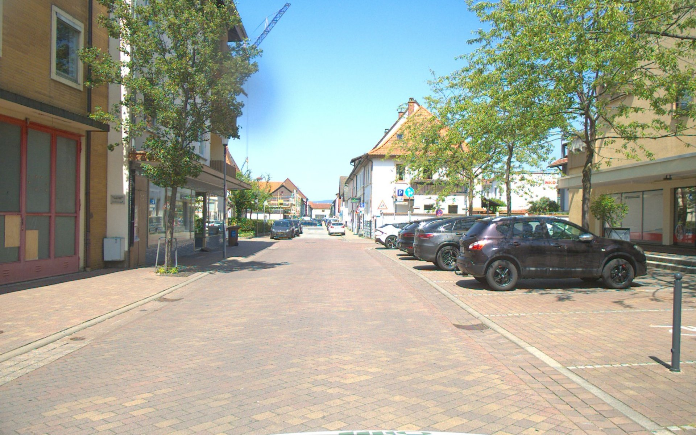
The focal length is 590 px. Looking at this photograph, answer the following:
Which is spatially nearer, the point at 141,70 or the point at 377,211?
the point at 141,70

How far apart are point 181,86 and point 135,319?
8.71 meters

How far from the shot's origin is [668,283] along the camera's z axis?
1366 cm

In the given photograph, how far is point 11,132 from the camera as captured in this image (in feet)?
41.5

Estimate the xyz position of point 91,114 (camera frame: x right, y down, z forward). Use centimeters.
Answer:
(-710, -258, 1584)

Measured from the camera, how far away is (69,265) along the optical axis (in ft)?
49.1

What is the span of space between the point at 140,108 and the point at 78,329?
914 cm

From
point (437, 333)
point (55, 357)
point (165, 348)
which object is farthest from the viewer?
point (437, 333)

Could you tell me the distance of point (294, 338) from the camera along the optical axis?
7427 millimetres

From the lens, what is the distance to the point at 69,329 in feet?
26.8

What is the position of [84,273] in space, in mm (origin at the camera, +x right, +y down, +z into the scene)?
(-7005, 1487, 15212)

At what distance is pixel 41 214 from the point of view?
1367cm

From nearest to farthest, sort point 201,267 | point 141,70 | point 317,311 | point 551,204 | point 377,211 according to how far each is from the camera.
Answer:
point 317,311, point 141,70, point 201,267, point 377,211, point 551,204

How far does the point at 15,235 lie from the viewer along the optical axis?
1282 cm

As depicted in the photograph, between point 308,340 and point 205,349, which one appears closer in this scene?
point 205,349

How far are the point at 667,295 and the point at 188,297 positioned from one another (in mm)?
9700

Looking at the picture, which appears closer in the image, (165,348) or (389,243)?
(165,348)

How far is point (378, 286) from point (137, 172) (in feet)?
28.2

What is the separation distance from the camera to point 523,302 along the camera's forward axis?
11.2 meters

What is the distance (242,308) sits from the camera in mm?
10207

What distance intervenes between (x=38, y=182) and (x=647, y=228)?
23.4m

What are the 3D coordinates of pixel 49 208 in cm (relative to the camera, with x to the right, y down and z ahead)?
(-729, -12, 1400)

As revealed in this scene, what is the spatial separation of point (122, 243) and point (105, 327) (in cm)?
870
